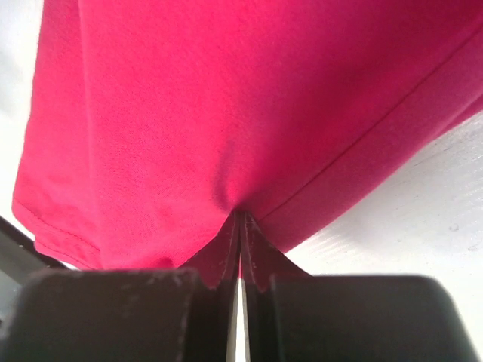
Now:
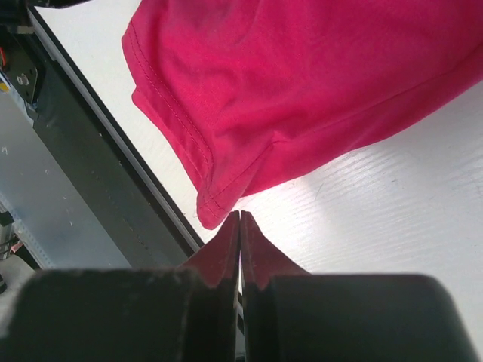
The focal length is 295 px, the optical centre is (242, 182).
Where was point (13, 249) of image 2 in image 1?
out of view
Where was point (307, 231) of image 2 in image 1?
hidden
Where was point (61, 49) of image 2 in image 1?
out of view
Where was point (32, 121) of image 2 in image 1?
out of view
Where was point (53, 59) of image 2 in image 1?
out of view
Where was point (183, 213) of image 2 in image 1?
hidden
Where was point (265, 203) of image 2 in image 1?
hidden
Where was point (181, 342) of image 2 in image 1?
on the gripper
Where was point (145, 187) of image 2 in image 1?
hidden
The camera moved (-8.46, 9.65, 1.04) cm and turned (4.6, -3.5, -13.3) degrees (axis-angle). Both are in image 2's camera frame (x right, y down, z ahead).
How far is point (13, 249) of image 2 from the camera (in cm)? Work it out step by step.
Match in image 1: out of view, so can't triangulate
Estimated depth ≈ 77.0 cm
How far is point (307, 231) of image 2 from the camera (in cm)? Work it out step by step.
Match in image 1: hidden, so can't triangulate
Estimated depth ≈ 22.9 cm
